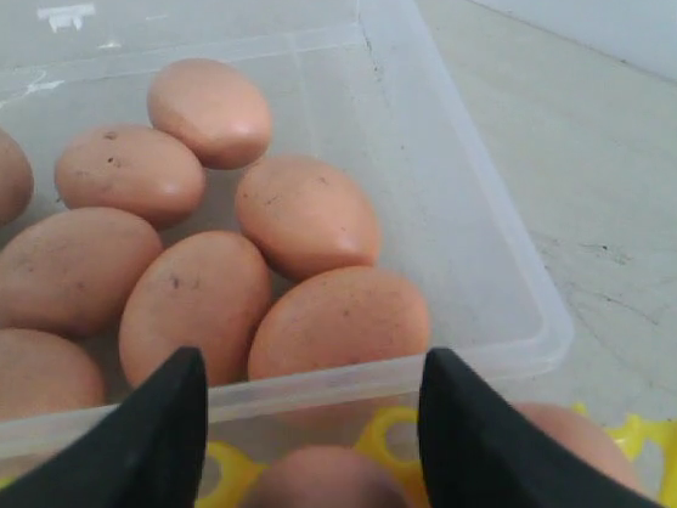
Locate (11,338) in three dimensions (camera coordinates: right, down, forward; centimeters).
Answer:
(-9.3, 2.4, 17.0)

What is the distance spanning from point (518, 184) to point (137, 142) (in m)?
0.159

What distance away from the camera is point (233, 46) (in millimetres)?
326

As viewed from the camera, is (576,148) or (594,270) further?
(576,148)

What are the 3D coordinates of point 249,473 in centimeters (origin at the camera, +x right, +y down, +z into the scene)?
(-2.1, 5.2, 14.3)

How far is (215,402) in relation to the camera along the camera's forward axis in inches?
5.57

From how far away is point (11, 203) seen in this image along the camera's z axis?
0.743ft

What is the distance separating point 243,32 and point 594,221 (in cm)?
20.5

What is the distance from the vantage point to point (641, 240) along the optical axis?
242 mm

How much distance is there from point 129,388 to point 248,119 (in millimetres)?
111

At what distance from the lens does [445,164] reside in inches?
8.17

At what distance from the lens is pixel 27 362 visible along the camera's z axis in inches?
6.44

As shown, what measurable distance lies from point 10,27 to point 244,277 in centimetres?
21.6

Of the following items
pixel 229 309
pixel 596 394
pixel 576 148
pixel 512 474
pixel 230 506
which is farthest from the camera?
pixel 576 148

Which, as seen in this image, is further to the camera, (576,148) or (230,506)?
(576,148)

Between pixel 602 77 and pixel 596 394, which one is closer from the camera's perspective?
pixel 596 394

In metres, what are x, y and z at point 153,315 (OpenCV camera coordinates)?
(-0.054, 0.018, 0.174)

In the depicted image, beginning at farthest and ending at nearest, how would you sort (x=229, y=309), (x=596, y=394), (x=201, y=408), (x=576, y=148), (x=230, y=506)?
(x=576, y=148) → (x=596, y=394) → (x=229, y=309) → (x=230, y=506) → (x=201, y=408)

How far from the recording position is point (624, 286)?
229 mm

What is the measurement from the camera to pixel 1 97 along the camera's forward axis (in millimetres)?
311

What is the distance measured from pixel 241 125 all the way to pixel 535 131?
0.141m

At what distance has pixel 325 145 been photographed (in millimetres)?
280
